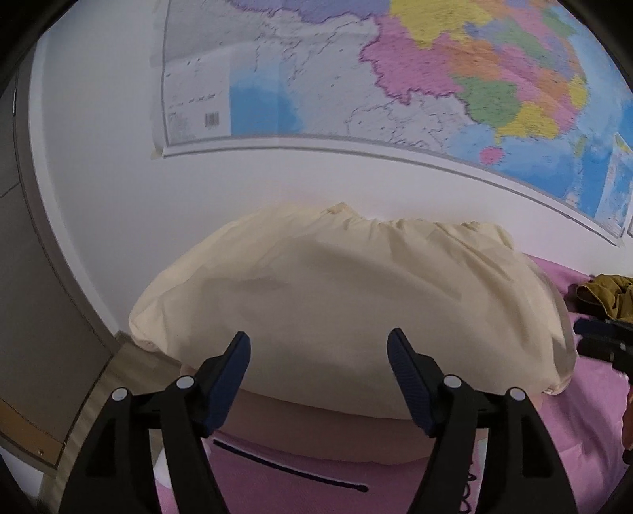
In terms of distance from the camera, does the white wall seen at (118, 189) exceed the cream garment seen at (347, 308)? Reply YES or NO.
YES

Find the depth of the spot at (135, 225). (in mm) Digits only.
437

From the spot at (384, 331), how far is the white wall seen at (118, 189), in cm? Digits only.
59.3

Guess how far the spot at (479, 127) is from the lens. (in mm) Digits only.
218

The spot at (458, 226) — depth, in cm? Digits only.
28.9

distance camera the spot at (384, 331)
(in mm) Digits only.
164

